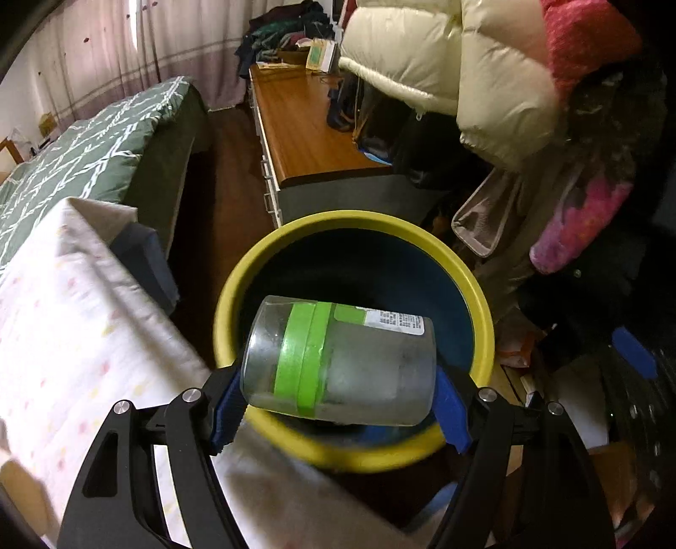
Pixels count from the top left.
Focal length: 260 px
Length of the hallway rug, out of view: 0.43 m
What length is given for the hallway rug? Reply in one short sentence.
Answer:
The hallway rug's length is given as 0.43 m.
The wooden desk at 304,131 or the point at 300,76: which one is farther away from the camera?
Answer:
The point at 300,76
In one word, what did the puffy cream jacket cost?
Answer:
Unknown
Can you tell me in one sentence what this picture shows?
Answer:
A gripper holds a clear container with a green band over a yellow-rimmed bin in a bedroom with a bed, a wooden-topped piece of furniture and hanging clothes.
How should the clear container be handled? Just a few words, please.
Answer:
Grip its sides gently, without squeezing.
